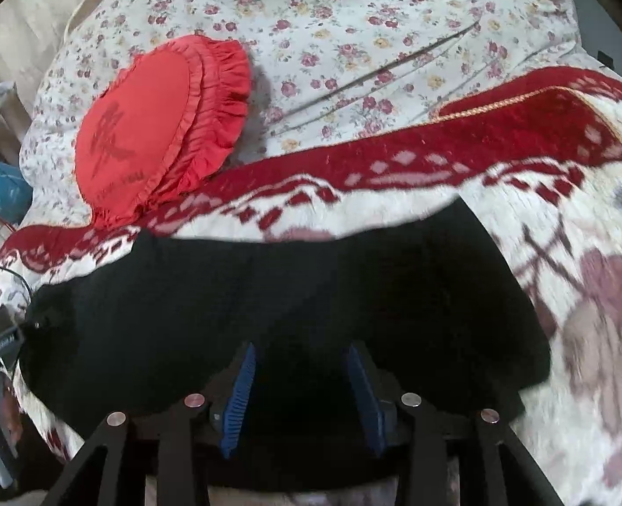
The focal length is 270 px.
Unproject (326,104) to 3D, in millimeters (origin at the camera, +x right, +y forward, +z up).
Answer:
(27, 382, 234)

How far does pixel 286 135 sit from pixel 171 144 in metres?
0.185

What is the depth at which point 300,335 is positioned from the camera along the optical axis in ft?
0.470

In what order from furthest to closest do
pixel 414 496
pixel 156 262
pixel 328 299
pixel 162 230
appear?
1. pixel 162 230
2. pixel 156 262
3. pixel 328 299
4. pixel 414 496

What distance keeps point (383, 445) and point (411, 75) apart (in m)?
0.456

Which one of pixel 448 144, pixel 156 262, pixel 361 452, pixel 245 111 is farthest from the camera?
pixel 245 111

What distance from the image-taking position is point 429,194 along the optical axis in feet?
0.675

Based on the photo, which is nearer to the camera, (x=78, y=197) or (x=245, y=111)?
(x=245, y=111)

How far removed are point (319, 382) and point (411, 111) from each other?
1.322 feet

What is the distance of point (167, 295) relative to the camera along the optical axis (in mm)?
185

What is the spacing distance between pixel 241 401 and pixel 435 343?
8.8 centimetres

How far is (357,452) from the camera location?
0.352ft

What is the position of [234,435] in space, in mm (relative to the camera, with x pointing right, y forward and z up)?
(-23, 67, -56)

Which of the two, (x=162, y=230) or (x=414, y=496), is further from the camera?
(x=162, y=230)

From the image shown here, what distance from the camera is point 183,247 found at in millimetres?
223

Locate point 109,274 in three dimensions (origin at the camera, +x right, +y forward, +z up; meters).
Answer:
(-0.215, 0.230, -0.018)

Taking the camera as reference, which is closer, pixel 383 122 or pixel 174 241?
pixel 174 241

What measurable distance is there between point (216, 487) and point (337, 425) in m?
0.090

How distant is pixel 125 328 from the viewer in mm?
180

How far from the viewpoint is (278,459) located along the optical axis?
0.369 ft

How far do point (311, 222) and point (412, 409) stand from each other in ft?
0.566

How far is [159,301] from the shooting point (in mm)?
184

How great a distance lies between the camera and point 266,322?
0.504 ft
